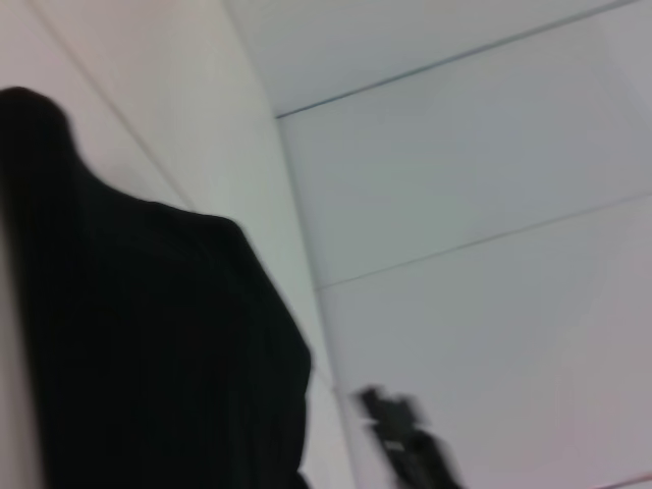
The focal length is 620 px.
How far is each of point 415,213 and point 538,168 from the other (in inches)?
7.53

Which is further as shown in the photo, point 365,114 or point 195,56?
point 365,114

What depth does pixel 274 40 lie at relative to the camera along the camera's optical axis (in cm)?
100.9

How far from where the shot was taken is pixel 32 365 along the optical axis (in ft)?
0.729

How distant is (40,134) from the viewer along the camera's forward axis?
27.4 cm

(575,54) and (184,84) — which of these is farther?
(575,54)

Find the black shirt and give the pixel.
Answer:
(143, 346)

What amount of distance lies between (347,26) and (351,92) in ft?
0.400

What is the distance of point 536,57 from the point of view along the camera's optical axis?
3.345 ft

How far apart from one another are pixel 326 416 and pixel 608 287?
1.336ft

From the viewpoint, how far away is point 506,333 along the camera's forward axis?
83.2 centimetres

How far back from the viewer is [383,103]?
106.4cm

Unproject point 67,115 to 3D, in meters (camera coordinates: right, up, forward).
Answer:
(-0.124, 0.066, 0.310)

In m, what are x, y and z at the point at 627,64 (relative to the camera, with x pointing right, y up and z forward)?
(0.475, 0.284, 0.969)

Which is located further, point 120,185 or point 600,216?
point 600,216

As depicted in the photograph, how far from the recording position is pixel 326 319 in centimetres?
91.7

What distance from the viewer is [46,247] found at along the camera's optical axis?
252 millimetres

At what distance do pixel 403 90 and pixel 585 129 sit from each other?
0.980 ft
